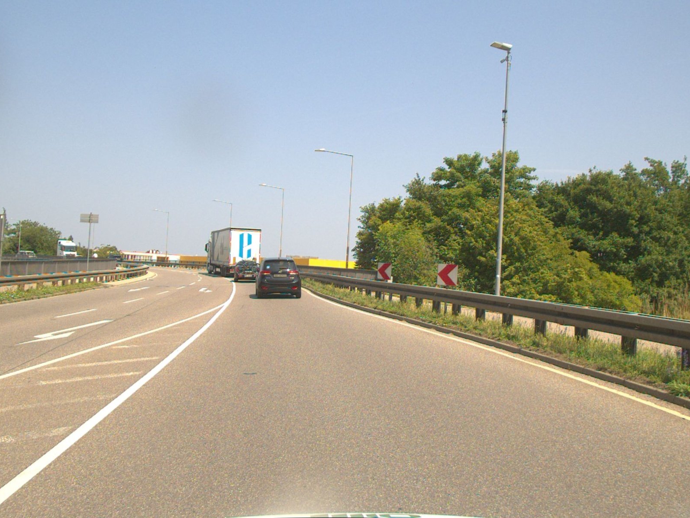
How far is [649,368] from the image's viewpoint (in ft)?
29.7

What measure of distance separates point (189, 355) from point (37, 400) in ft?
11.9

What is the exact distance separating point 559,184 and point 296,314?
98.9 feet

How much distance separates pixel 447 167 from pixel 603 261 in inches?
506

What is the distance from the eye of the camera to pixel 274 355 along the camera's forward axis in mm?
11146

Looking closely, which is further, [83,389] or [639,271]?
[639,271]

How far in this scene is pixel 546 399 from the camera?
25.8ft

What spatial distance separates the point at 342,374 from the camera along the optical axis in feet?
31.0

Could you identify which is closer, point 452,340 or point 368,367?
point 368,367

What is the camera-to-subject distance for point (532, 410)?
24.0 ft

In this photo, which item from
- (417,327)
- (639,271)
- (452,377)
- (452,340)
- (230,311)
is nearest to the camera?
(452,377)

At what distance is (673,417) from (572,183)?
1534 inches

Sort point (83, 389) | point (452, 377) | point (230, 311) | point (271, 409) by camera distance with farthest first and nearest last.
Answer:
point (230, 311)
point (452, 377)
point (83, 389)
point (271, 409)

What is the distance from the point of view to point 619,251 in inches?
1609

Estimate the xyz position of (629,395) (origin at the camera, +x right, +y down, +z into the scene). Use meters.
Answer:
(3.35, 1.53, 8.30)

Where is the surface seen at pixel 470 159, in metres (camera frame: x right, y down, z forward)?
(8.45, -6.34, 47.00)

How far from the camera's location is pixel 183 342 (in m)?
12.8

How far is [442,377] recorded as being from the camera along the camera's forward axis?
924cm

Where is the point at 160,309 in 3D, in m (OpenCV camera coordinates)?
(-5.68, 1.48, 21.33)

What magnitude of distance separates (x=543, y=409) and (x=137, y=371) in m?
5.26

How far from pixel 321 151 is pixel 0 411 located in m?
41.5

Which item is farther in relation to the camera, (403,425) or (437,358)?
(437,358)

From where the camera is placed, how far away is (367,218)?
4861 centimetres
